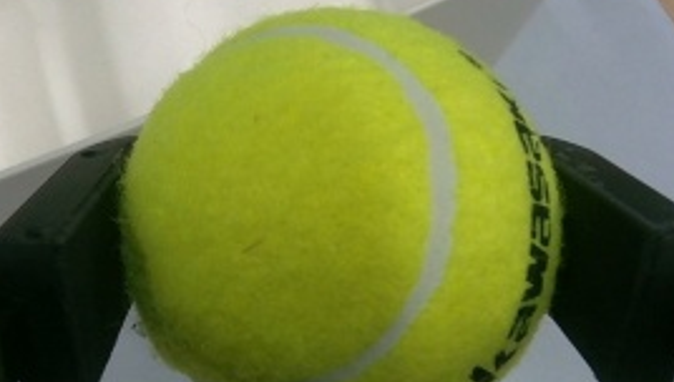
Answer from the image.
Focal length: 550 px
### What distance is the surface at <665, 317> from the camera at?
3.0 inches

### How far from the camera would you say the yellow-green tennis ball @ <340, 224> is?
2.5 inches

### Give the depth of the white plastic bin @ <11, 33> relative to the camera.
11.0 inches

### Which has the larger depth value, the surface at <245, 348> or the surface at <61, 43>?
the surface at <61, 43>

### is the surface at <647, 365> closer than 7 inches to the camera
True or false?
true

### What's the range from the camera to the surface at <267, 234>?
2.5 inches

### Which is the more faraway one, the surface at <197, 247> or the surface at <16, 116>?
the surface at <16, 116>

